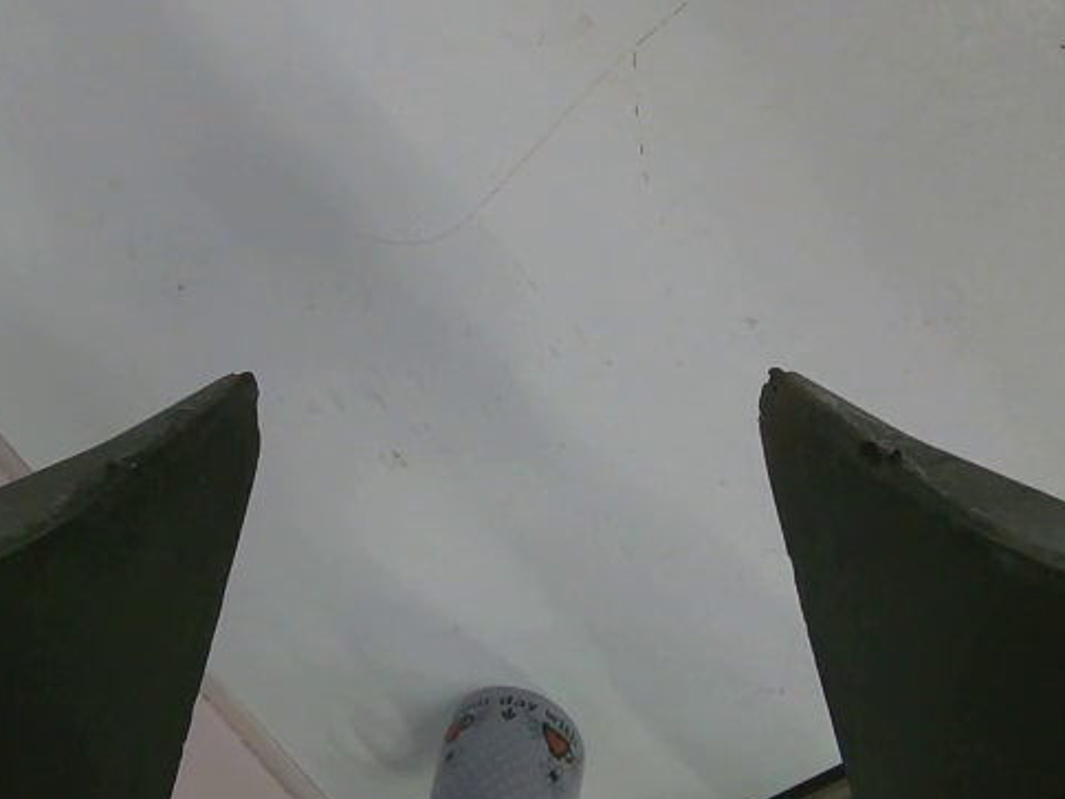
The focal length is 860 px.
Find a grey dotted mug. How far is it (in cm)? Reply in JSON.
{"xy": [515, 753], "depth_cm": 38.2}
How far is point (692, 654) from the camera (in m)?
0.393
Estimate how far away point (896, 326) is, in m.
0.337
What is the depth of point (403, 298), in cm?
37.7
